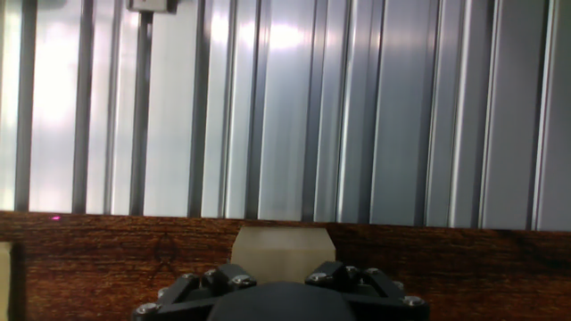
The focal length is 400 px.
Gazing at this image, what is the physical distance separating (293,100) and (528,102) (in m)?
0.166

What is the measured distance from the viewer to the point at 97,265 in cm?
28.2

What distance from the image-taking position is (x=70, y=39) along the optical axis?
0.281 m

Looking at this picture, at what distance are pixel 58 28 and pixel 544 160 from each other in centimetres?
35.3

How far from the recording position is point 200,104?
0.933ft

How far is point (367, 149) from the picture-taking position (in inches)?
11.28

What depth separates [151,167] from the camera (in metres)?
0.283

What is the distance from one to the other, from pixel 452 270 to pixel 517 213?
0.061m

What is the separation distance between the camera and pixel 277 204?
286 millimetres

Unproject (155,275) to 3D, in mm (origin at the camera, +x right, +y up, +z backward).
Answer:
(-93, -83, -283)

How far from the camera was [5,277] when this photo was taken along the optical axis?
275mm

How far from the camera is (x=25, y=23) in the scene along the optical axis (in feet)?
0.917

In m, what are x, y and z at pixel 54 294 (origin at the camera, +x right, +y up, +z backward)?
(-0.163, -0.096, -0.282)

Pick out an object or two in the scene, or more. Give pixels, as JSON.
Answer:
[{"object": "block", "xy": [280, 252]}]

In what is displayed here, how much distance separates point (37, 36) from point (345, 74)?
0.216 meters
